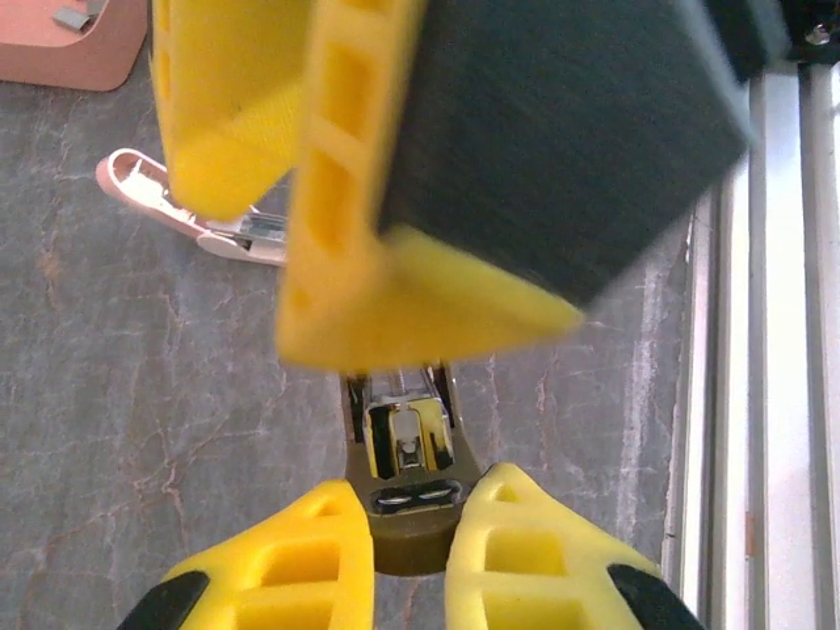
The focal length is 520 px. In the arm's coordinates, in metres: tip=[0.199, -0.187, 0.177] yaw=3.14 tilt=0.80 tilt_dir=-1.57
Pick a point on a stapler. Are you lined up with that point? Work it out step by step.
Stapler: pixel (408, 525)
Spot straight below the gripper: (428, 505)
Offset right in the picture ≈ -0.001 m
Offset up in the picture ≈ -0.002 m
Picture right, in the arm's axes = (cos(yaw), sin(yaw)) = (cos(3.14), sin(3.14)) = (-1.000, 0.002)
Picture up, in the arm's axes = (-sin(yaw), cos(yaw)) = (-0.002, -1.000)
Move = offset right × picture right + offset up × picture up = -0.001 × (-1.000, 0.002) + (-0.002) × (-0.002, -1.000) = (0.001, 0.002) m
Goal = tip + move = (0.199, -0.187) + (0.001, 0.002) = (0.200, -0.185) m
Length of the move = √(0.001² + 0.002²) = 0.002 m
Lined up (within 0.02 m)? 0.002 < 0.02, so yes
